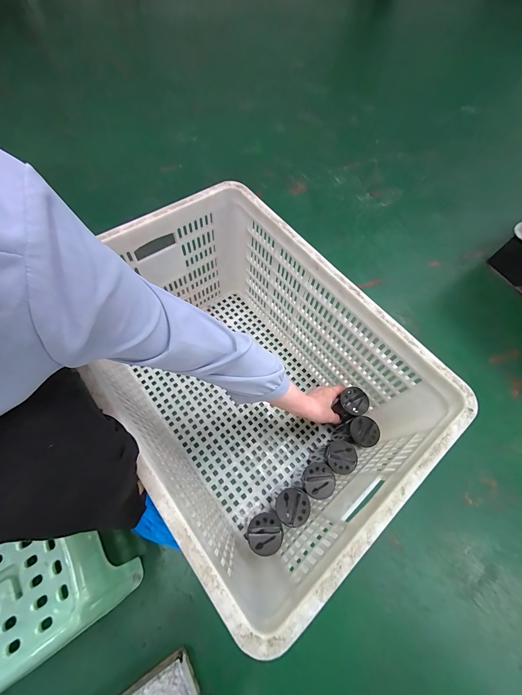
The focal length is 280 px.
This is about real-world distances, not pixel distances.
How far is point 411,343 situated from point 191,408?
1.720 feet

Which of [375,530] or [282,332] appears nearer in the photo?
[375,530]

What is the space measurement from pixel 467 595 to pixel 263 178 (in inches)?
60.37

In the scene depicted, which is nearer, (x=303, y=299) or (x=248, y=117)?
(x=303, y=299)

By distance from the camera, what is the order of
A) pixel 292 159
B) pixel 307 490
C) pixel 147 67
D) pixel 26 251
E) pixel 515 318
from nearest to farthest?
pixel 26 251
pixel 307 490
pixel 515 318
pixel 292 159
pixel 147 67

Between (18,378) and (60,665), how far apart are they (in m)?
0.662

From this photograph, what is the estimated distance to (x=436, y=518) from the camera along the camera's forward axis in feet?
2.056

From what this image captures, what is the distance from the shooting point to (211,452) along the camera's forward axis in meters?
0.672

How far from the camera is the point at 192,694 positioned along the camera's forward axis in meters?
0.485

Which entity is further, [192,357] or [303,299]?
[303,299]

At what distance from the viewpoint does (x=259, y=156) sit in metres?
1.268

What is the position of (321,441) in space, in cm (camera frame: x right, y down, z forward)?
(15.0, 23.4, 69.5)

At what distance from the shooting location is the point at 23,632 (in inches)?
16.24

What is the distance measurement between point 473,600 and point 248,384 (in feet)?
2.130

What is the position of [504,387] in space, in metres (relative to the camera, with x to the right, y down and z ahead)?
(0.678, 0.111, 0.764)

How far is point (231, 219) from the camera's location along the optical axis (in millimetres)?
631

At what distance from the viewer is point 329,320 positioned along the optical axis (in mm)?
576

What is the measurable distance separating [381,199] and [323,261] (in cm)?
77.2

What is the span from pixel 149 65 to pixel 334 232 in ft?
4.807

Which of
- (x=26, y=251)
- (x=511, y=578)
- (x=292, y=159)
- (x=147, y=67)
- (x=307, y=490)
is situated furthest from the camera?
(x=147, y=67)

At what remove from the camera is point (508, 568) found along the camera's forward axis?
0.583 metres

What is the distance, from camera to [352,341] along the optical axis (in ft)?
1.803

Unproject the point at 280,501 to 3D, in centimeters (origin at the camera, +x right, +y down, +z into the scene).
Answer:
(3.6, 28.3, 51.8)
